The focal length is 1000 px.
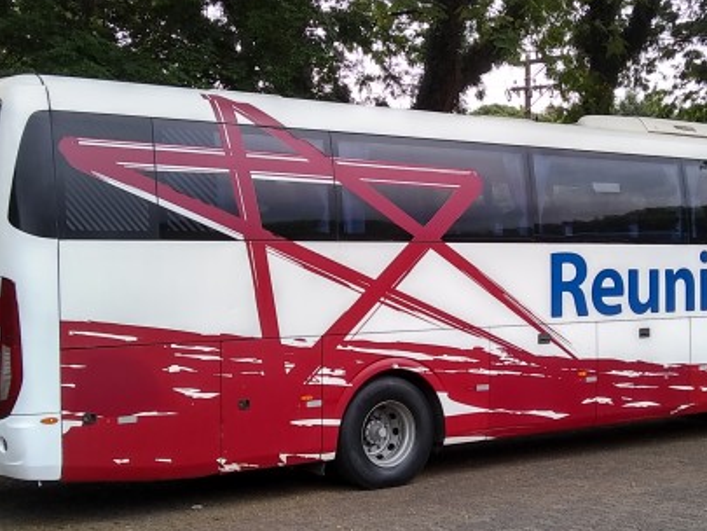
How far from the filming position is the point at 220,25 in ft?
36.8

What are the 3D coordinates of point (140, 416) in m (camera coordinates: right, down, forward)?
(-1.56, 1.11, 7.47)

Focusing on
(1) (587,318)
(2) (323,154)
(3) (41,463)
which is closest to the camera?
(3) (41,463)

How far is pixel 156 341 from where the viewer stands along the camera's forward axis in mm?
7572

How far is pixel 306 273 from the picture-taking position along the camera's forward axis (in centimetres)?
830

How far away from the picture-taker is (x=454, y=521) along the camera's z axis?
7351mm

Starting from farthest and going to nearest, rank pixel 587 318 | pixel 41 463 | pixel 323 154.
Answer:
pixel 587 318, pixel 323 154, pixel 41 463

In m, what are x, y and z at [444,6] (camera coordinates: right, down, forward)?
(1.17, -3.30, 12.86)

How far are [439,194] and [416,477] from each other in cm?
263

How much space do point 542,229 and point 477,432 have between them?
208cm

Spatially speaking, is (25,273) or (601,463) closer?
(25,273)

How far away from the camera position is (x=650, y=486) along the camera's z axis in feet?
28.0

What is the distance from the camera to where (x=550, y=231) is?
384 inches

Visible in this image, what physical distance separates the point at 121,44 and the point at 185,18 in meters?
0.73

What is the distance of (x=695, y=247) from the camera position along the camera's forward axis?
427 inches

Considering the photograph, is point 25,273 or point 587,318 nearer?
point 25,273

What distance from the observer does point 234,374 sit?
790 cm

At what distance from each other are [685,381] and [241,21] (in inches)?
246

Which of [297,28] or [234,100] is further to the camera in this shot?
[297,28]

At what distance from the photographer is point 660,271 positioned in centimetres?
1058

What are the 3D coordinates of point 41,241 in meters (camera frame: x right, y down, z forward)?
(-2.18, -0.16, 7.21)

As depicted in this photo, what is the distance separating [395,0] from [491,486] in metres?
7.15

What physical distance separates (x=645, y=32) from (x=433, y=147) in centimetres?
781
